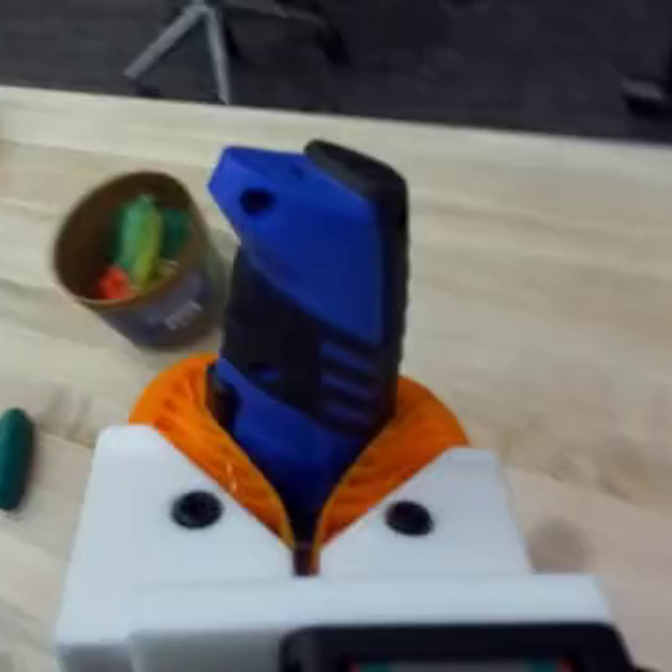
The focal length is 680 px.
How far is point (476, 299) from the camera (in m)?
0.574
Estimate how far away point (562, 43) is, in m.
1.647
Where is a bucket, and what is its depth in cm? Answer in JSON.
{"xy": [163, 316], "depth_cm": 58.6}
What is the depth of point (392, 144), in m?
0.678
